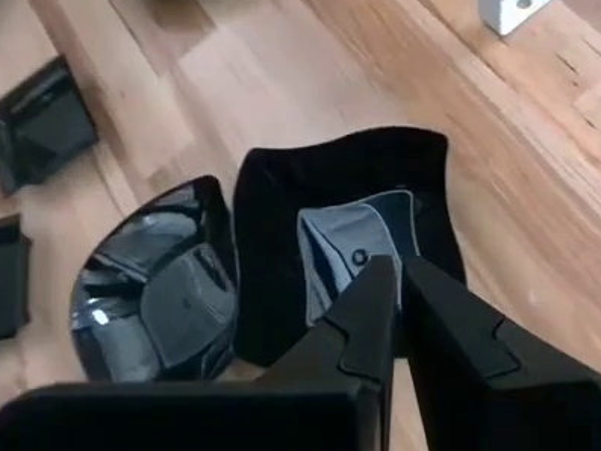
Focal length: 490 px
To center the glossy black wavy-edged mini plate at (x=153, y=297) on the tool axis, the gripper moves 4.0 inches left and 2.6 inches down.
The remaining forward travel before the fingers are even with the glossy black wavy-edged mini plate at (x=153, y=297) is 3.6 inches.
